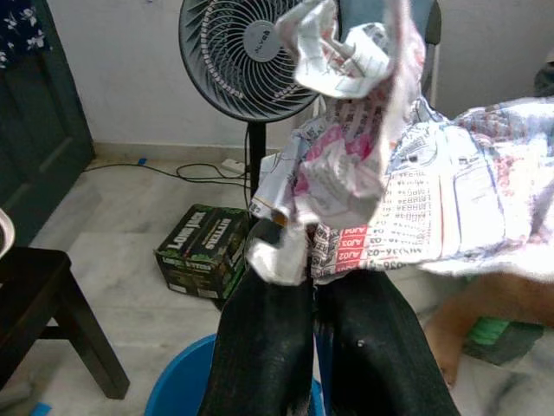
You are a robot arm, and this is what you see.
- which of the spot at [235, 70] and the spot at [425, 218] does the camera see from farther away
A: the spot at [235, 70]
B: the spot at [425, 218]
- A
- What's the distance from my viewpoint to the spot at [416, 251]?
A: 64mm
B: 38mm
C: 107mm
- A
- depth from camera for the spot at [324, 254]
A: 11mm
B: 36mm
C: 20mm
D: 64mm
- D
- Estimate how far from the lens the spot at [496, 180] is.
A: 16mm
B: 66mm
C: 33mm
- B
